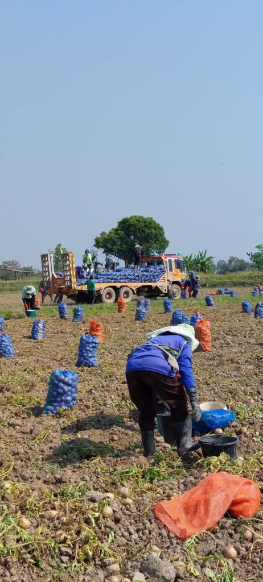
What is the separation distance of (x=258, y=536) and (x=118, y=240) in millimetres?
59209

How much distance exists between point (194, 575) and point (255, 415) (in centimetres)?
312

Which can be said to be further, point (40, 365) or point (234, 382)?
point (40, 365)

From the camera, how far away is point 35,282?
46.4 metres

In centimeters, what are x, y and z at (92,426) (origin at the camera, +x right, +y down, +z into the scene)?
(-41, 141, 632)

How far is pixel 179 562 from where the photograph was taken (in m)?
3.56

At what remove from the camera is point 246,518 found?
4.04 metres

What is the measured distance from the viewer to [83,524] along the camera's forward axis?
3.88 metres

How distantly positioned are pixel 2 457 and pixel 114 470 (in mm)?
1015

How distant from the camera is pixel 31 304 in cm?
1942

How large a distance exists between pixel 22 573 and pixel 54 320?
14.3m

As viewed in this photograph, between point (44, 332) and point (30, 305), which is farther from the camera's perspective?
point (30, 305)

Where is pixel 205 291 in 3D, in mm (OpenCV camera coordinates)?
(4265, 49, 35125)

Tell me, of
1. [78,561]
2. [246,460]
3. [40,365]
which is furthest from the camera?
[40,365]

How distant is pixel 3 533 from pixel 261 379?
206 inches

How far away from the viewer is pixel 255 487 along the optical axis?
13.8ft

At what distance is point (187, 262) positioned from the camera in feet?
169

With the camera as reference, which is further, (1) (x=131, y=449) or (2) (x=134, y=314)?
(2) (x=134, y=314)

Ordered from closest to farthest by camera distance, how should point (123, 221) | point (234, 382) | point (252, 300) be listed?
point (234, 382), point (252, 300), point (123, 221)

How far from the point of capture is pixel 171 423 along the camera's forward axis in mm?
5293

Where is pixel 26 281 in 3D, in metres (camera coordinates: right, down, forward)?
(-8.57, -0.81, 49.53)

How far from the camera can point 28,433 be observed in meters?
6.11

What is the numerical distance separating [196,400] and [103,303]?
63.6 feet
